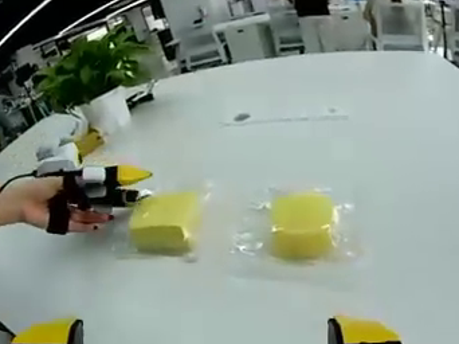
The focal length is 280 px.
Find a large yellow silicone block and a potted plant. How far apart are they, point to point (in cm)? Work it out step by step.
Large yellow silicone block: at (302, 217), depth ~ 29.8 cm
Potted plant: at (87, 81), depth ~ 66.3 cm
Gap in the image plane ~ 53.5 cm
Depth gap = 66.3 - 29.8 = 36.5 cm
Distance = sqrt(gap in the image plane**2 + depth gap**2) = sqrt(53.5**2 + 36.5**2) = 64.8 cm
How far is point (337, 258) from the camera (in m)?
0.286
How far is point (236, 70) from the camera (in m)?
1.016
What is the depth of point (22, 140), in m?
1.487
